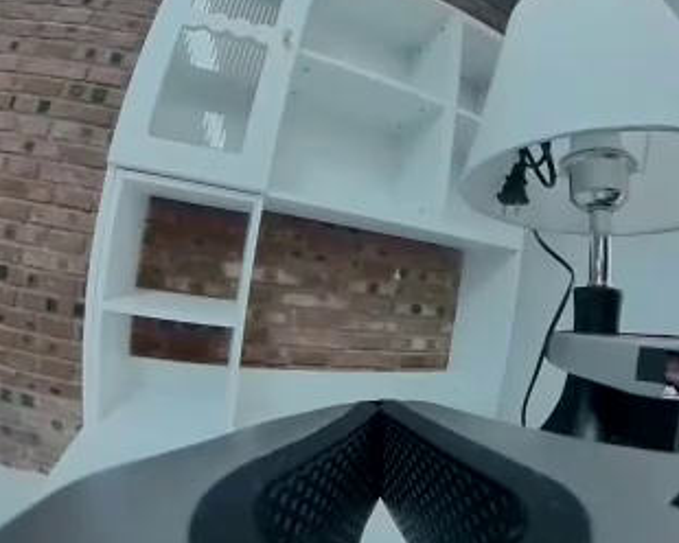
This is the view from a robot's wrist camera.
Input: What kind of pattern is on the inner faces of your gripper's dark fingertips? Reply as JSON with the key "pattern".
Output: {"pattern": "a mesh-like grid of small cells"}
Input: What's the camera's distance to point [342, 226]? Tell me briefly.
Output: 100.4 cm from the camera.
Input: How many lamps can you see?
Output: Just one
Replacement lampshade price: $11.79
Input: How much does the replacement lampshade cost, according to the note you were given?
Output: $11.79
Input: Can you see whether point [209, 362] or the lamp at [620, 95] is farther from the camera? Tell me briefly.
Output: My answer is point [209, 362].
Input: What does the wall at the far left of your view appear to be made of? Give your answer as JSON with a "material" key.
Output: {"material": "brick"}
